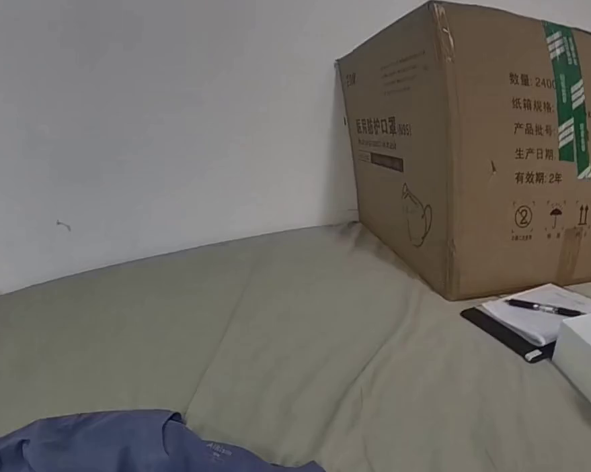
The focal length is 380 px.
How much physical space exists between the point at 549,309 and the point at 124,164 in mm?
1111

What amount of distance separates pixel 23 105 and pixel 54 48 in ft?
0.67

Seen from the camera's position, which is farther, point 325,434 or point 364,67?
point 364,67

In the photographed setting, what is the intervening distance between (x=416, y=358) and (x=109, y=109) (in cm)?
104.3

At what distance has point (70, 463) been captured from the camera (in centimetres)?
29.5

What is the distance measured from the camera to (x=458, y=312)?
0.60m

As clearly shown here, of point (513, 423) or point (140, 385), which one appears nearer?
point (513, 423)

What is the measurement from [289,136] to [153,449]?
3.188 ft

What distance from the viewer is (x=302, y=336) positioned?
0.57m

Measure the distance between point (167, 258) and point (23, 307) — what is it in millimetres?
452

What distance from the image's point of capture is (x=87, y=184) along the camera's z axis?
1066mm

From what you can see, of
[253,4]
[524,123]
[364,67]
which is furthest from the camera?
[253,4]

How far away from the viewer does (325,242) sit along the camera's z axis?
1.02 meters

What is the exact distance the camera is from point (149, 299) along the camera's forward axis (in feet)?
2.60

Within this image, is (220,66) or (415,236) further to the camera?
(220,66)

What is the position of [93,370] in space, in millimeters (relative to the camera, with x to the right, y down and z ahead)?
(-321, 206, 523)

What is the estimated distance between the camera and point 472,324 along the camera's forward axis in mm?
554

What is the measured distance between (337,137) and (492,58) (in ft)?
2.11

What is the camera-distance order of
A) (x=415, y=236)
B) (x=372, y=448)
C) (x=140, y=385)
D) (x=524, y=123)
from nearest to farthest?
(x=372, y=448) → (x=140, y=385) → (x=524, y=123) → (x=415, y=236)

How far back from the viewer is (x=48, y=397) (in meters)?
0.46

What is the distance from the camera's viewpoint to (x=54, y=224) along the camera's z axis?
1072mm

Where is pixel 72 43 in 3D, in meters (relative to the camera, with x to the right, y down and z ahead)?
(-0.621, -0.627, 0.957)

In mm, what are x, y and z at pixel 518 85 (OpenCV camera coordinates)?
(370, -266, 556)
